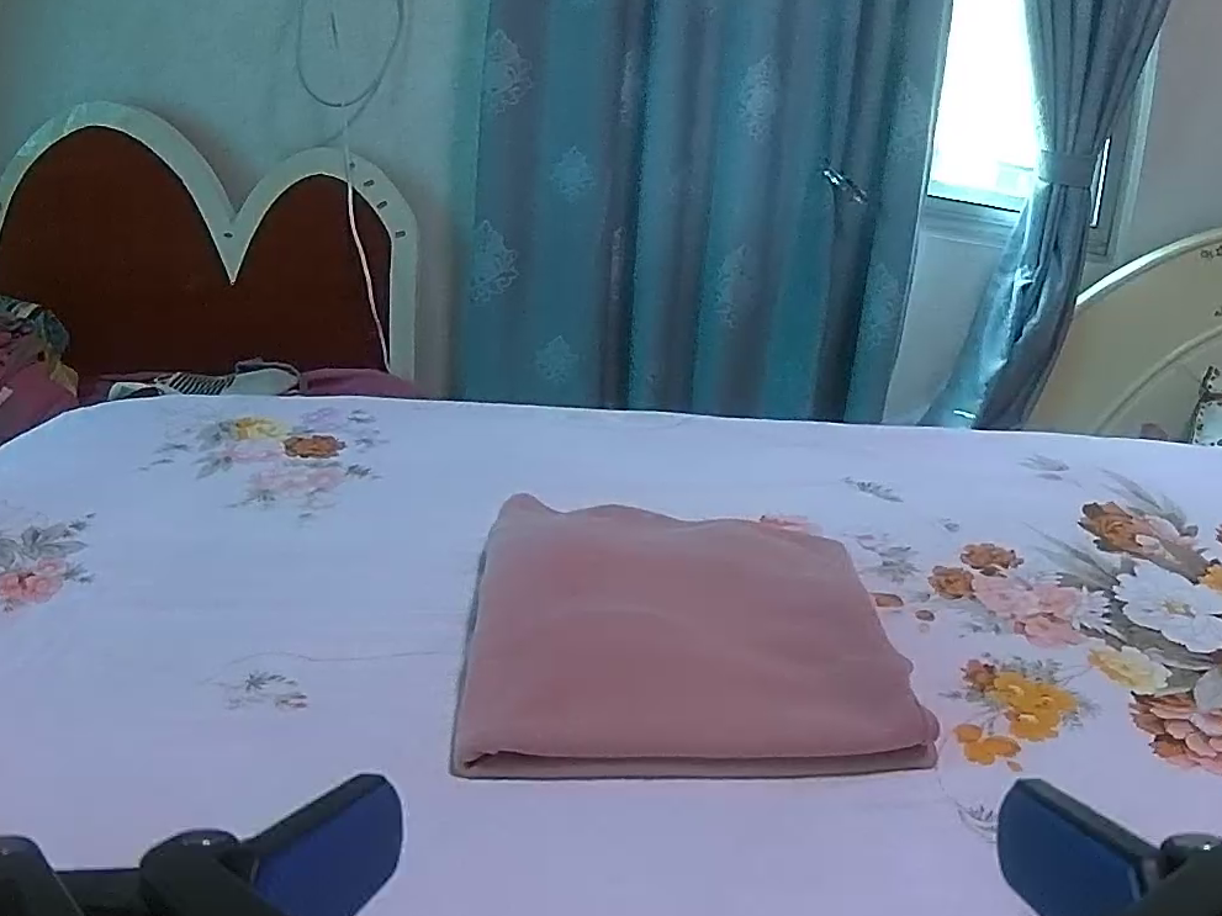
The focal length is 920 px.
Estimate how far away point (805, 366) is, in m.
1.764
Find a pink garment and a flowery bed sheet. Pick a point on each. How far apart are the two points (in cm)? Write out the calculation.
Pink garment: at (633, 641), depth ≈ 55.6 cm
Flowery bed sheet: at (159, 618), depth ≈ 51.3 cm
Difference in the image plane ≈ 30.3 cm
Depth difference = 55.6 - 51.3 = 4.3 cm
Straight-line distance = √(difference in the image plane² + depth difference²) = √(30.3² + 4.3²) = 30.6 cm
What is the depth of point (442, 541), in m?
0.665
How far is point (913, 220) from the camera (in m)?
1.603
